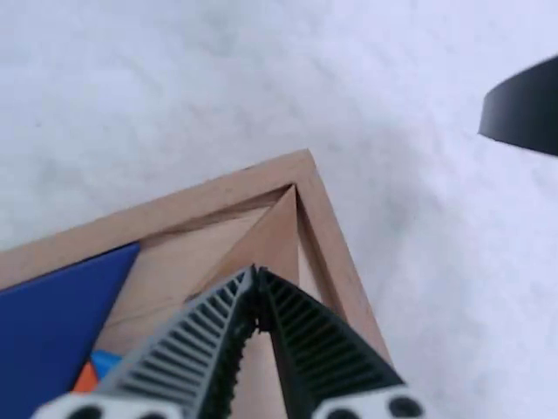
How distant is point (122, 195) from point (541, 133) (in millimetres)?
117

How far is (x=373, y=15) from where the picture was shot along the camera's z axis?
15.2 cm

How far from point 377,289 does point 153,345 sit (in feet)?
0.268

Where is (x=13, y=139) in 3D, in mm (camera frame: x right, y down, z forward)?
(-83, -22, 123)

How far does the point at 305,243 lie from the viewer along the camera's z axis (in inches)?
5.31

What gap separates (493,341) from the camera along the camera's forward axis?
147 millimetres

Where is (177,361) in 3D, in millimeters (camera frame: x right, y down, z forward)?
(-22, 33, 87)

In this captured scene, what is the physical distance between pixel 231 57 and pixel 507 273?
0.428ft

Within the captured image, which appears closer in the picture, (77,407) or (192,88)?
(77,407)

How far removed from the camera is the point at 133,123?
131 millimetres

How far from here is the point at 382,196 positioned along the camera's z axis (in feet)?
0.474

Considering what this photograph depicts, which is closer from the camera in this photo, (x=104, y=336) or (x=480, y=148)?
(x=104, y=336)

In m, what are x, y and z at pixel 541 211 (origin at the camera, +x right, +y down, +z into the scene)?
(0.104, 0.001, 0.156)

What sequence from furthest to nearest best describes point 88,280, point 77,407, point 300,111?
point 300,111 → point 88,280 → point 77,407

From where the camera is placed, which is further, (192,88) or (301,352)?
(192,88)

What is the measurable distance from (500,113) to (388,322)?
0.077 m

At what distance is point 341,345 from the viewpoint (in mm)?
92

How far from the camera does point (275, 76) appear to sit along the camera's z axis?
14.2 centimetres

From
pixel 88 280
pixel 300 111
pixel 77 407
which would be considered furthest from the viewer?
pixel 300 111

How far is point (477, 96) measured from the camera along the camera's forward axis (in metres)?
0.156

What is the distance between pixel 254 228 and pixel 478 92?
4.12 inches

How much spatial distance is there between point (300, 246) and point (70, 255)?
0.234 feet

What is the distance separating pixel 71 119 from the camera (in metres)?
0.127
